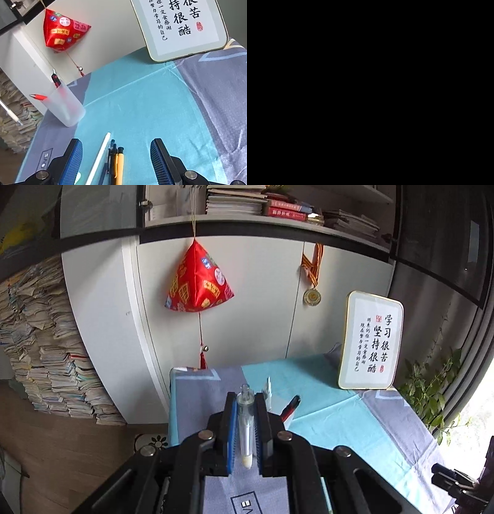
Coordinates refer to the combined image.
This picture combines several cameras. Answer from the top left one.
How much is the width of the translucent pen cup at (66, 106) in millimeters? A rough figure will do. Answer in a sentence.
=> The span of the translucent pen cup at (66, 106) from edge to edge is 65 mm.
